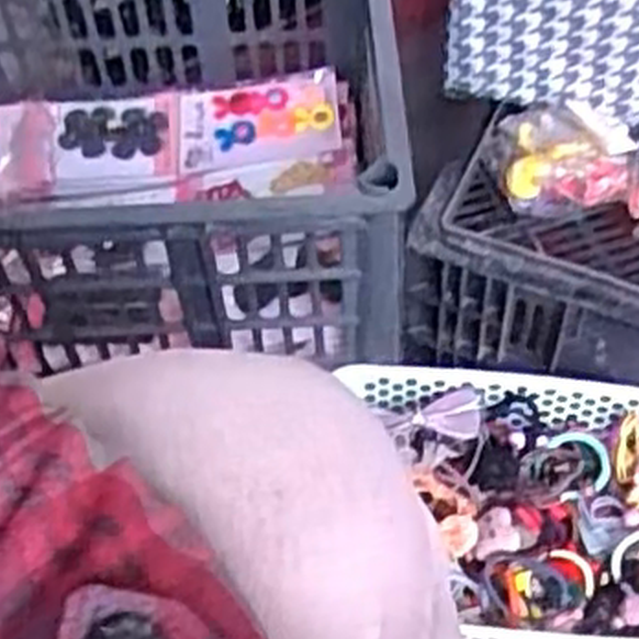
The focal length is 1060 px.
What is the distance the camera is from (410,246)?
740 millimetres

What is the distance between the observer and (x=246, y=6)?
976 mm

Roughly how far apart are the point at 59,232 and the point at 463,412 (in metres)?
0.30

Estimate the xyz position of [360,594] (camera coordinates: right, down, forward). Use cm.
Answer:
(1.2, 8.1, 31.2)

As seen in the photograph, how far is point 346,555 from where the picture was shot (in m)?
0.30

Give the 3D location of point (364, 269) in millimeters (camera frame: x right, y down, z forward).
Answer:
(30, -32, 691)

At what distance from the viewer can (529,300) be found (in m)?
0.74

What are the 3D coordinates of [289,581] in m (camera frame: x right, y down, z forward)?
(-0.008, 0.073, 0.297)

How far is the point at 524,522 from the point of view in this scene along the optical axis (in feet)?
2.36

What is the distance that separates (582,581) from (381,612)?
419 mm

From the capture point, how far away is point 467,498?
736 millimetres

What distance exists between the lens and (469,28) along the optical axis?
0.76m

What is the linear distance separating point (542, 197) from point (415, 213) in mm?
90

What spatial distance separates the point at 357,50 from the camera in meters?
0.93

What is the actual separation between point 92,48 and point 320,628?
2.683 feet

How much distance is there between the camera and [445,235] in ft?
2.44
